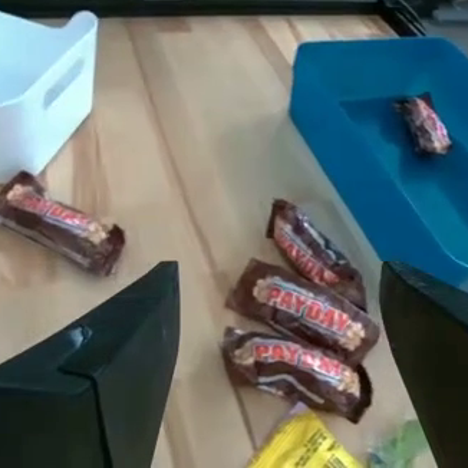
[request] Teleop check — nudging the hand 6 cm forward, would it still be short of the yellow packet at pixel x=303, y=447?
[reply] Yes
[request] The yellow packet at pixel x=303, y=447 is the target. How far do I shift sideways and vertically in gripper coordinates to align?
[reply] Right by 0.7 in; down by 6.3 in
